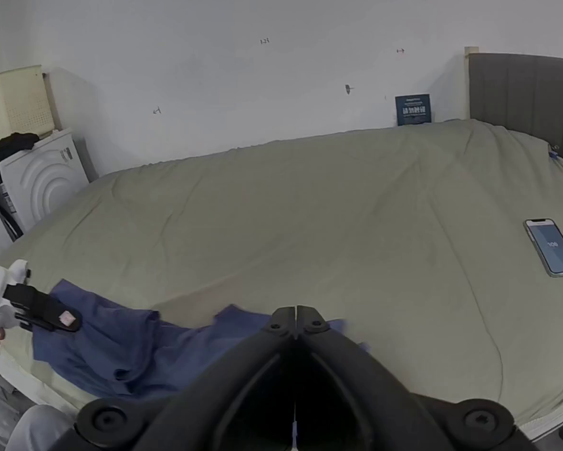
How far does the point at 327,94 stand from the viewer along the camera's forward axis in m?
1.14

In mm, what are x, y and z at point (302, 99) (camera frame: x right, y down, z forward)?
(95, -582, 1159)

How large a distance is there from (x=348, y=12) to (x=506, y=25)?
84.6 cm

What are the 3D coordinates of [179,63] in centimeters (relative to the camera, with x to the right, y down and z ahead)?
(-52.1, -78.2, 111.9)

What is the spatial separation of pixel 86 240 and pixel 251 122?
2.961ft

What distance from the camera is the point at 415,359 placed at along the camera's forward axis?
0.27 metres

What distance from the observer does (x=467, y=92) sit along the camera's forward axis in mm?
993

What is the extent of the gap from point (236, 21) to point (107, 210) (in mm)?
979

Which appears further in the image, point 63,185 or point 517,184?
point 63,185

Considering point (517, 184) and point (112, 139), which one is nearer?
point (517, 184)

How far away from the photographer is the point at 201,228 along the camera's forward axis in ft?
2.03

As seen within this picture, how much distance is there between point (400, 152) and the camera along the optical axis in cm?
76.1

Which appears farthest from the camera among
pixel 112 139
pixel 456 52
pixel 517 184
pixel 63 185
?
pixel 112 139

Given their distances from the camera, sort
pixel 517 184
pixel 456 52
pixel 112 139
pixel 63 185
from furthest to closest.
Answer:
pixel 112 139 → pixel 63 185 → pixel 456 52 → pixel 517 184

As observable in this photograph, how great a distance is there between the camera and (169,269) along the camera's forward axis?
1.673 feet

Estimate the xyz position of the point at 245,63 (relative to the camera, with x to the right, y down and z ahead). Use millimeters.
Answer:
(-176, -742, 1094)

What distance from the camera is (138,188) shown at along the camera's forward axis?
3.245ft

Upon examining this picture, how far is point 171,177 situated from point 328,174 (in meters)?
0.63

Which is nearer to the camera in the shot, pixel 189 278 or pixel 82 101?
pixel 189 278

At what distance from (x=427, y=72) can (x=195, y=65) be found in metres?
1.12

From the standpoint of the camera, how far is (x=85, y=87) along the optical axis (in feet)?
3.99

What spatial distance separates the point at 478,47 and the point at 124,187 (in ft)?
5.82

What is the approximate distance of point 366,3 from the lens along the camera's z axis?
87.4 centimetres
